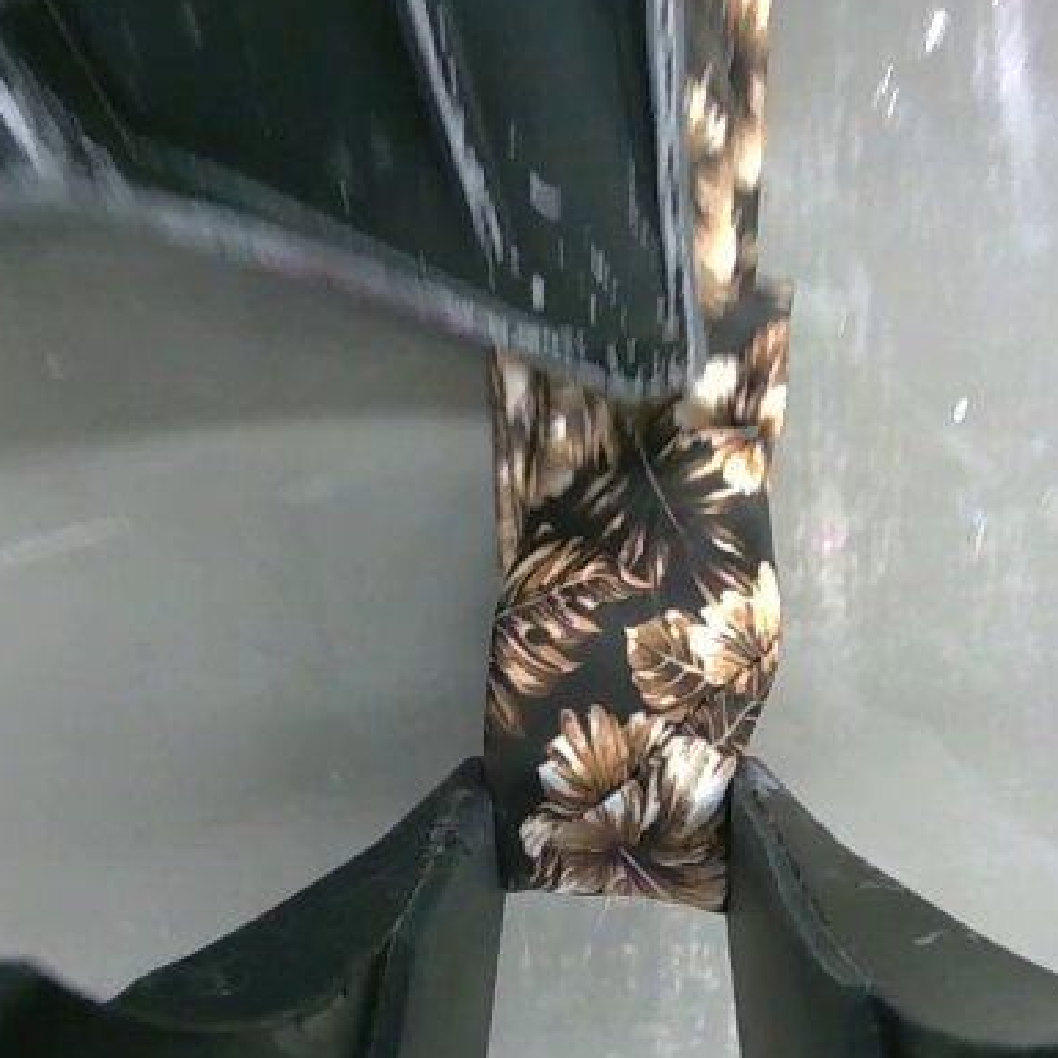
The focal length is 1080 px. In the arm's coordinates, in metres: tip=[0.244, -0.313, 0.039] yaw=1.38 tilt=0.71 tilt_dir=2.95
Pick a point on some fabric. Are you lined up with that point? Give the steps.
Fabric: at (636, 619)
Where the gripper would land if it went straight down: (611, 785)
Gap right in the picture ≈ 0.003 m
Gap up in the picture ≈ 0.025 m
Picture right, in the arm's axes = (cos(yaw), sin(yaw)) = (cos(1.38), sin(1.38)) = (0.190, 0.982)
Picture up, in the arm's axes = (-sin(yaw), cos(yaw)) = (-0.982, 0.190)
Move = gap right * picture right + gap up * picture up = 0.003 * (0.190, 0.982) + 0.025 * (-0.982, 0.190) = (-0.024, 0.008) m
New position = tip + move = (0.244, -0.313) + (-0.024, 0.008) = (0.220, -0.305) m
Distance to move = sqrt((-0.024)^2 + 0.008^2) = 0.025 m
Lined up (within 0.02 m)? 0.025 >= 0.02, so no
